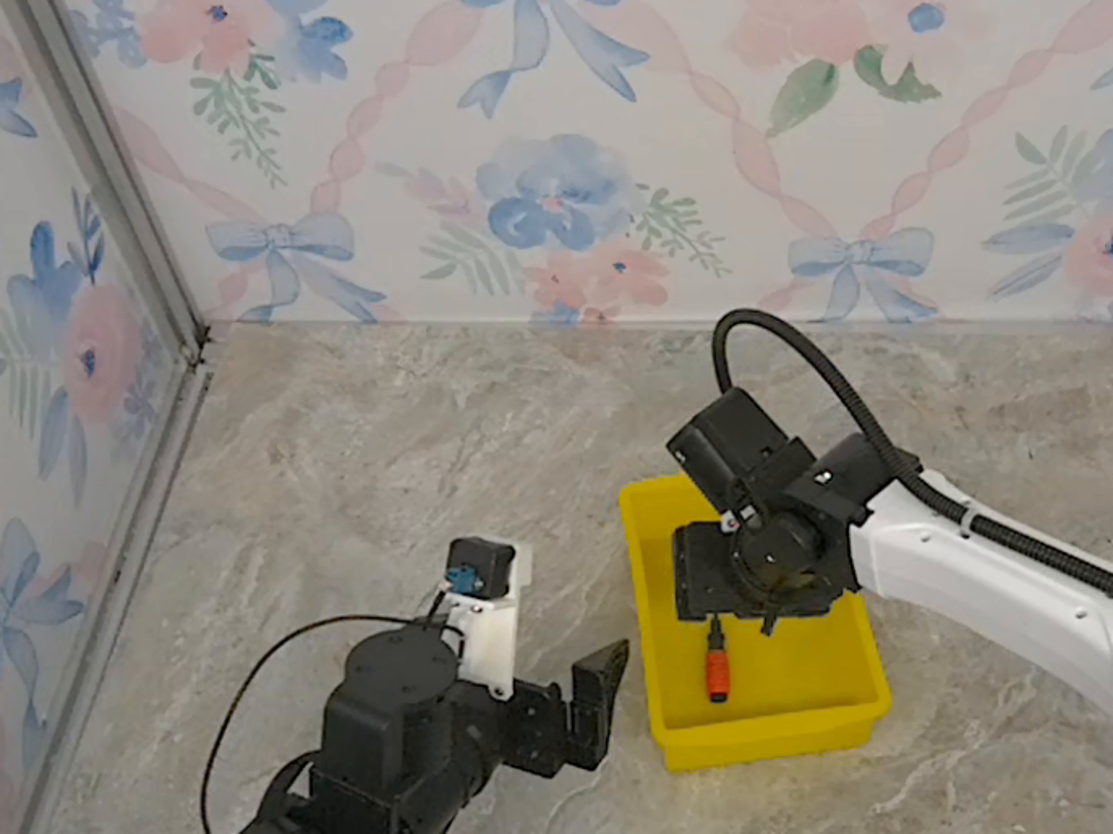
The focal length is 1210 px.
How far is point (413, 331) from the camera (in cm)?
122.5
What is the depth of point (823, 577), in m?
0.696
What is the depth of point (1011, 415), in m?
1.163
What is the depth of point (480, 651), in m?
0.702
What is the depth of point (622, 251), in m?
1.187
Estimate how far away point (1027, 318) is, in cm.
125.4
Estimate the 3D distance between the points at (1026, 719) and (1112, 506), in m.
0.241
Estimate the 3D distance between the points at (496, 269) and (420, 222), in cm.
8.8
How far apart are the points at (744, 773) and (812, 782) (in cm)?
5.3
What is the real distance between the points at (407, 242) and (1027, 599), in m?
0.792
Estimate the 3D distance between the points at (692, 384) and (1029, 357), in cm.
33.9
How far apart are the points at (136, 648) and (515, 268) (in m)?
0.492
